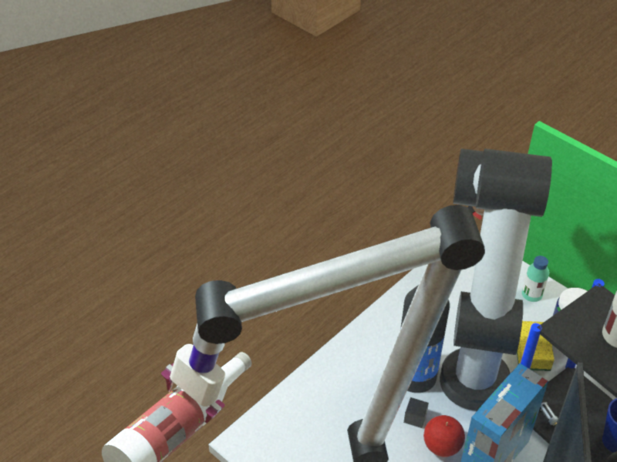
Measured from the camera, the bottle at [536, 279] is 2.14 metres away.
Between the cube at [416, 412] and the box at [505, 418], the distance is 0.25 metres.
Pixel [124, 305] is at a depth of 2.96 metres.
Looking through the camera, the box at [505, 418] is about 1.73 metres away.
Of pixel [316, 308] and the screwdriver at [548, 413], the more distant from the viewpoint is pixel [316, 308].
